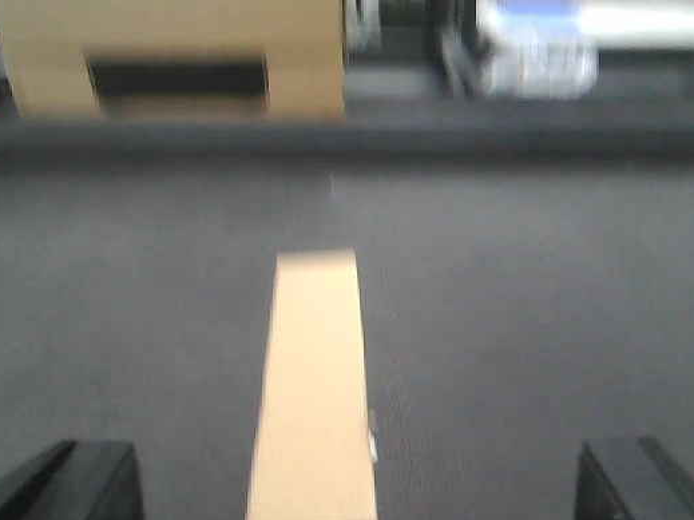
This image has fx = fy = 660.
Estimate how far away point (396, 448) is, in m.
0.494
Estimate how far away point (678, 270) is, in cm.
71.0
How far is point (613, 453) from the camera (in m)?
0.110
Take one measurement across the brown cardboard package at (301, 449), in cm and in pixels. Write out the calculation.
Real size ~ 5.3 cm
Opposite edges: (254, 453), (370, 445)
Size in the image = sqrt((370 - 254)**2 + (453 - 445)**2) = 116 px
